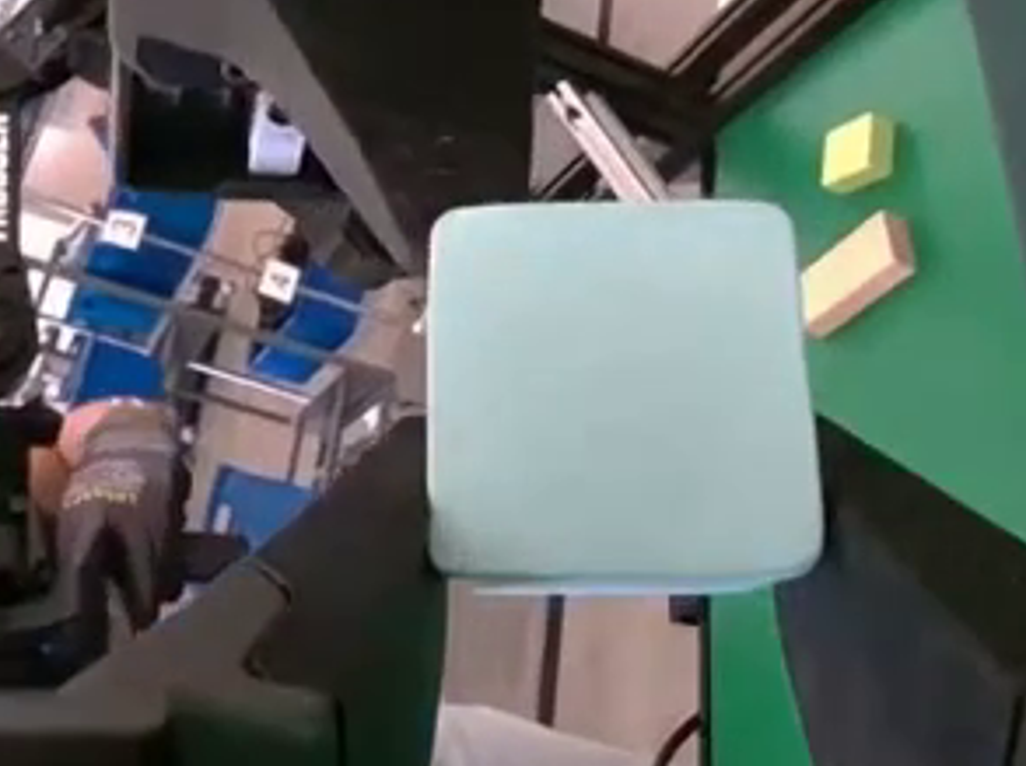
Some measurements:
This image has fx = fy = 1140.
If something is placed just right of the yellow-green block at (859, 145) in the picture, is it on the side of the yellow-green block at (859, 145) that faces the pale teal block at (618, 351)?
no
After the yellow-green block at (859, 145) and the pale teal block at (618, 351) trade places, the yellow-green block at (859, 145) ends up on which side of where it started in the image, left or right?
left
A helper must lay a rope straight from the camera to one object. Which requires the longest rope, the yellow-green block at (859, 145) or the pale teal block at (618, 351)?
the yellow-green block
